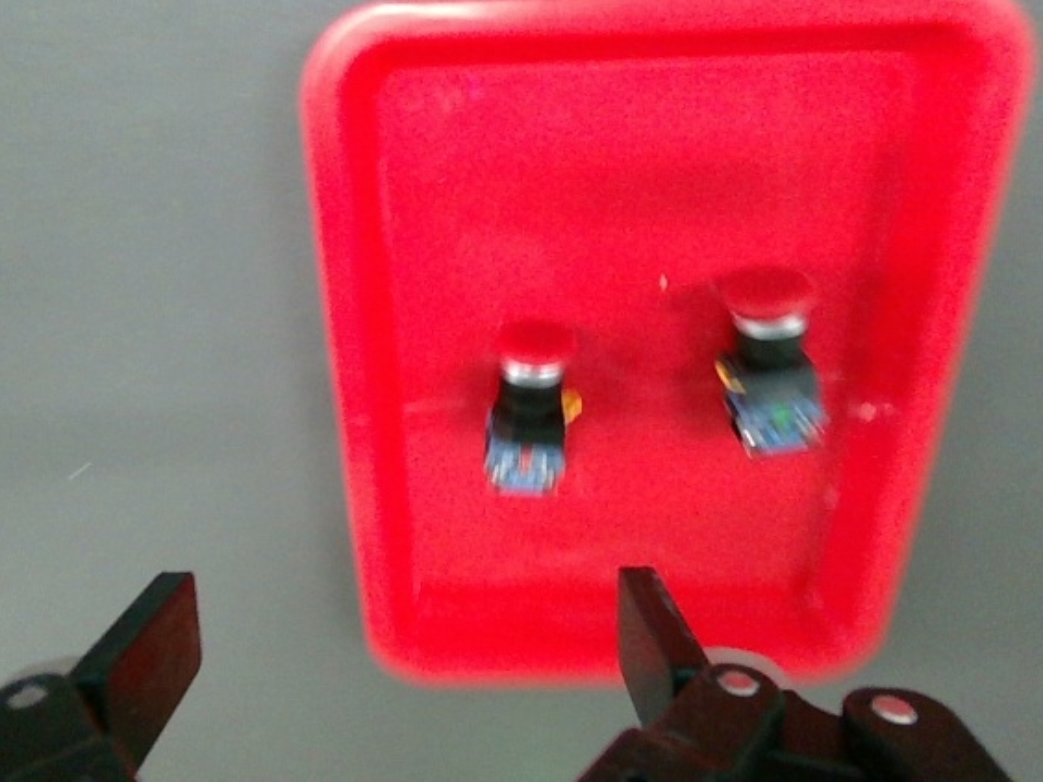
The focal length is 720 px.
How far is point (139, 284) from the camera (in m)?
0.332
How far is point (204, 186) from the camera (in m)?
0.313
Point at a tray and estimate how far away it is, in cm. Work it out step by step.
Pixel: (412, 262)
Edge pixels: (331, 350), (964, 325)
Apparent size = √((964 - 331)² + (350 - 325)²) = 633 px
Actual size ≈ 26.9 cm
Depth = focal length × actual size / apparent size = 720 × 26.9 / 633 = 30.6 cm
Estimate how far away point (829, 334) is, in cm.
33.0
